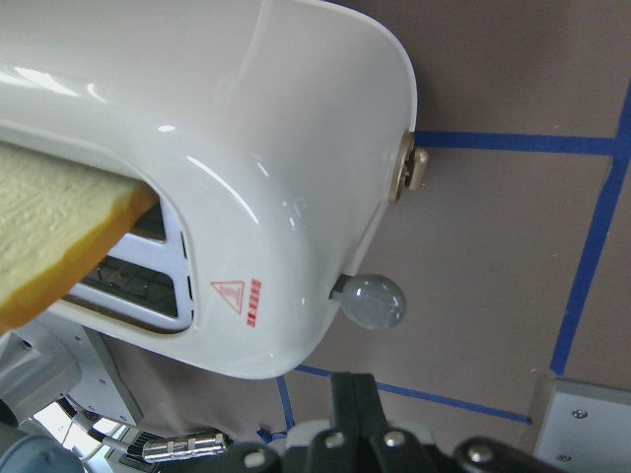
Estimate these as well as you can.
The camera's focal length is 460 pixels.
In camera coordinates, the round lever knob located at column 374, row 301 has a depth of 6.4 in.
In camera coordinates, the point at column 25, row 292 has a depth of 5.3 in.
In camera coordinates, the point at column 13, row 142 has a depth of 6.4 in.
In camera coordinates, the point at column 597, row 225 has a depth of 10.5 in.
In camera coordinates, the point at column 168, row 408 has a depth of 24.0 in.
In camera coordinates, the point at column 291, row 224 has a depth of 5.7 in.
